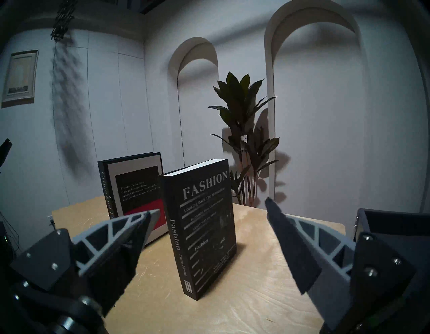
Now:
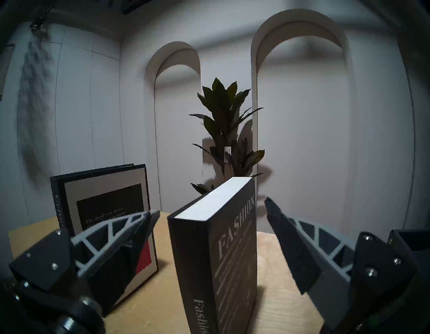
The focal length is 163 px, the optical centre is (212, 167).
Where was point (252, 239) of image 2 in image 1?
[225, 201]
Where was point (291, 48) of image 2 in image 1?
[304, 35]
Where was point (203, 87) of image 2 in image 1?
[218, 82]
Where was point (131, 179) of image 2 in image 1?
[150, 162]
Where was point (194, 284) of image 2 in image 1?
[169, 209]
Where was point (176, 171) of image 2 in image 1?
[200, 160]
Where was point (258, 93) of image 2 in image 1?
[275, 80]
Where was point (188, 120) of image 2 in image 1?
[208, 111]
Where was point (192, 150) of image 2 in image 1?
[212, 139]
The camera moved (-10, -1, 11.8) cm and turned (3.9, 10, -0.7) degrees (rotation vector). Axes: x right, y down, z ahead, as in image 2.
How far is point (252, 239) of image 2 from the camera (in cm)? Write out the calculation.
Match in image 1: (225, 201)
Lens distortion: small
With the camera's turn undone = (225, 201) rotated by (-3.9, -10, 0.7) degrees = (196, 213)
Disparity in x = 196 - 252 = -56 px
Pixels from centre = 196 - 212 = -16 px
Depth = (focal length · move right - pixels from centre · move ahead) / disparity = (163 · (-10) - (-16) · 11.8) / (-56) = (-1630 - (-188.8)) / (-56) = -1441.2 / (-56) = 25.7 cm
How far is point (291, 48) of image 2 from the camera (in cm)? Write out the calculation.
Match in image 1: (304, 35)
Lens distortion: too large to triangulate
Estimated depth ≈ 129.7 cm
